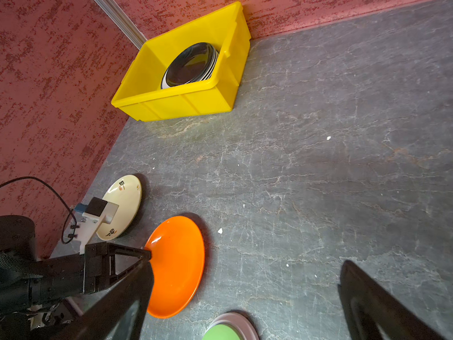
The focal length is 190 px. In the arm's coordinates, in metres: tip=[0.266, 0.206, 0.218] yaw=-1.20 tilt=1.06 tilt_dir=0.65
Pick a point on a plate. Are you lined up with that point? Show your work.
Plate: pixel (177, 265)
Going straight down, the gripper lands at: (309, 280)
Gap right in the picture ≈ -0.232 m
Gap up in the picture ≈ 0.027 m
Picture right, in the arm's axes = (cos(yaw), sin(yaw)) = (cos(-1.20), sin(-1.20)) = (0.362, -0.932)
Picture up, in the arm's axes = (-sin(yaw), cos(yaw)) = (0.932, 0.362)
Move = gap right * picture right + gap up * picture up = -0.232 * (0.362, -0.932) + 0.027 * (0.932, 0.362) = (-0.059, 0.226) m
New position = tip + move = (0.266, 0.206) + (-0.059, 0.226) = (0.207, 0.432) m
Distance to move = sqrt((-0.059)^2 + 0.226^2) = 0.234 m
Lined up (within 0.02 m)? 0.234 >= 0.02, so no
